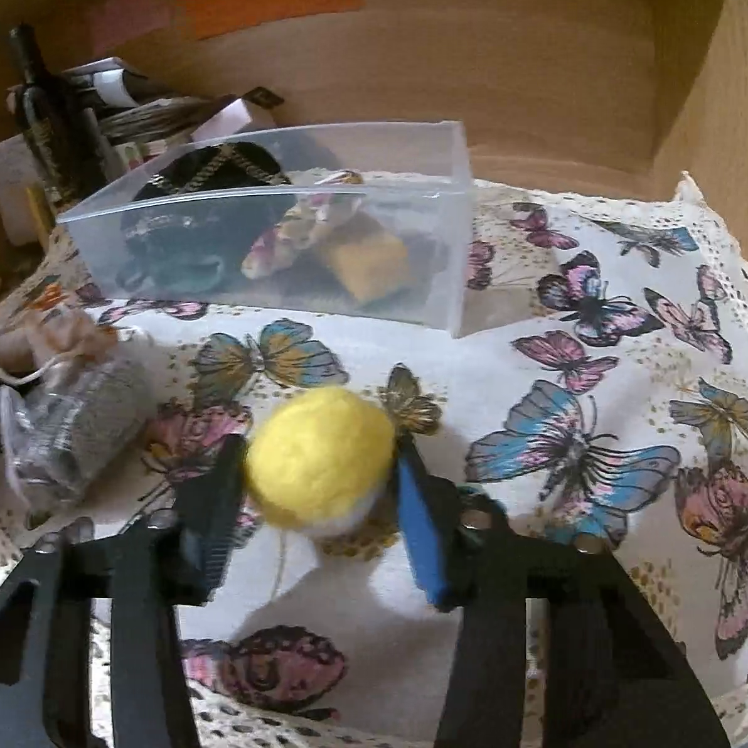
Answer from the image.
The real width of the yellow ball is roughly 1.6 inches.
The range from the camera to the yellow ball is 3.9 inches.
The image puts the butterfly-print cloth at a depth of 4.8 inches.
